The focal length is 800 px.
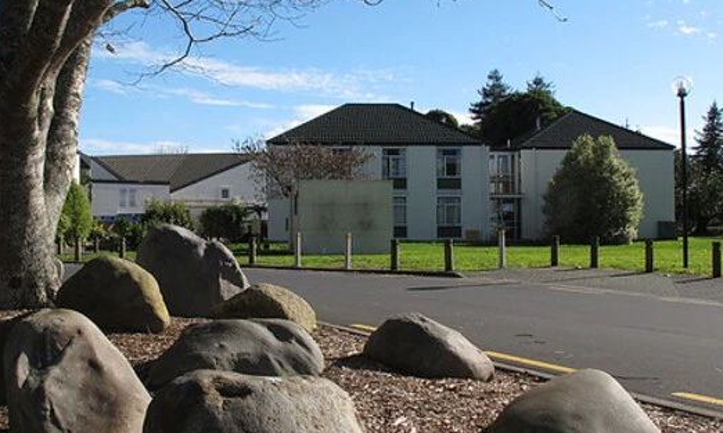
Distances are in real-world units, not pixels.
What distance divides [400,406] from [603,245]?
38938mm

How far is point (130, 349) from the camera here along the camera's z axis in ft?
20.3

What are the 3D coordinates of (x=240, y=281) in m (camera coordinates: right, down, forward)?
(-1.31, 0.70, 8.55)

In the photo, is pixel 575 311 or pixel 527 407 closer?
pixel 527 407

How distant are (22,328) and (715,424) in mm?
4608

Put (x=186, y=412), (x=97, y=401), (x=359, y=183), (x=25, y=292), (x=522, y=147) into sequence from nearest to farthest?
1. (x=186, y=412)
2. (x=97, y=401)
3. (x=25, y=292)
4. (x=359, y=183)
5. (x=522, y=147)

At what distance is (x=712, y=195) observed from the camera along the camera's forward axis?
2653 inches

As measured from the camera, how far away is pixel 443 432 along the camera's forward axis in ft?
15.6

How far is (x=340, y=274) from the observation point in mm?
21183

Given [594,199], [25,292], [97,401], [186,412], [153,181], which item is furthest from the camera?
[153,181]

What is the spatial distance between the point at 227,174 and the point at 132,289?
2582 inches

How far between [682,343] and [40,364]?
7.61m

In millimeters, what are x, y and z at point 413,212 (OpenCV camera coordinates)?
(3177, -241, 49923)

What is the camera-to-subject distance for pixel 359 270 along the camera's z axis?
22.6 metres

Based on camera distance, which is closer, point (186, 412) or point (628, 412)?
point (186, 412)

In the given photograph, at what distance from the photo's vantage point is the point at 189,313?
800cm

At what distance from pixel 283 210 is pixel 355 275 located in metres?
27.2

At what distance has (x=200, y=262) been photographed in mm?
8278

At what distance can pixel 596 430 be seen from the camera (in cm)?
435

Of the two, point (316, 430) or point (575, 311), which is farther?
point (575, 311)

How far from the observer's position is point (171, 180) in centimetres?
7564

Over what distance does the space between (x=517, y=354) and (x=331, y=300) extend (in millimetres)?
5832

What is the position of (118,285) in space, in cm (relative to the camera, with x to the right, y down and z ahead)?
(-208, 59, 670)
